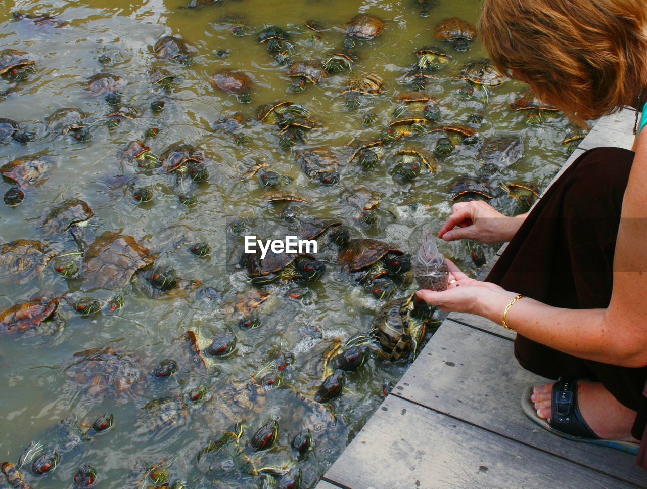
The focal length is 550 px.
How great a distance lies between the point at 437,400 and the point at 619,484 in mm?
830

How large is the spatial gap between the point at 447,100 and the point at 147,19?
4.35 m

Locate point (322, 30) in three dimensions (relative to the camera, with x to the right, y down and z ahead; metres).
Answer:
(-0.02, -2.80, 7.14)

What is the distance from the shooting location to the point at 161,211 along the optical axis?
4.91m

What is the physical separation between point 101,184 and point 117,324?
5.83 feet

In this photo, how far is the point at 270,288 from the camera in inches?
164

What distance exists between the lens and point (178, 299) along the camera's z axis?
13.5 ft

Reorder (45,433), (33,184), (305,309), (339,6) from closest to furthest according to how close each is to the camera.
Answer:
(45,433)
(305,309)
(33,184)
(339,6)

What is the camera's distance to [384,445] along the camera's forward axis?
8.33 ft

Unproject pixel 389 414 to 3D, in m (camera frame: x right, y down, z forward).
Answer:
(0.33, 0.83, 2.68)

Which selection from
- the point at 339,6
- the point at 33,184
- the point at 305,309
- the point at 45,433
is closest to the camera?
the point at 45,433

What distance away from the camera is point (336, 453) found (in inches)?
124

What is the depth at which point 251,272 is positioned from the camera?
4230mm

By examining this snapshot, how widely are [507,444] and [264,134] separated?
4.03 meters

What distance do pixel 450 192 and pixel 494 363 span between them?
223 cm

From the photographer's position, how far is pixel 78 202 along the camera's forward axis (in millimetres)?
4887

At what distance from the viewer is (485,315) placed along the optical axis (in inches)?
93.1

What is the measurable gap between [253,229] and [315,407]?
1.83 metres

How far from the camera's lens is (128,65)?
671 centimetres

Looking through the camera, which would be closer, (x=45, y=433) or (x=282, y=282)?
(x=45, y=433)

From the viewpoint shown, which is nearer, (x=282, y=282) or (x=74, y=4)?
(x=282, y=282)

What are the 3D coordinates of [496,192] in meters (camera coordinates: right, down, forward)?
(1.52, -0.45, 4.78)

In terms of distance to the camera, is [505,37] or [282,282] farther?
[282,282]
